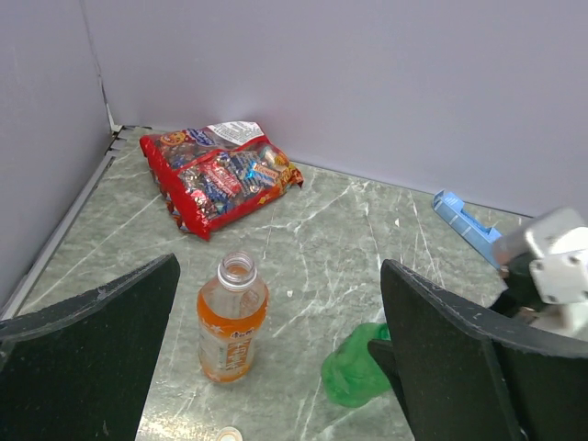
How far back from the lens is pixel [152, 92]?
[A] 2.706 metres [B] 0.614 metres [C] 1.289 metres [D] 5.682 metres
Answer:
[B] 0.614 metres
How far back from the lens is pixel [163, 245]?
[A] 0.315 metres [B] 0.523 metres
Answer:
[B] 0.523 metres
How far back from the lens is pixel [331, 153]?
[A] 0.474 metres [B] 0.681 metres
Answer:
[B] 0.681 metres
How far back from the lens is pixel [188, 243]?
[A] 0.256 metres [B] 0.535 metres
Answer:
[B] 0.535 metres
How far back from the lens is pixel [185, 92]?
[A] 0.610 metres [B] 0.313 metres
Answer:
[A] 0.610 metres
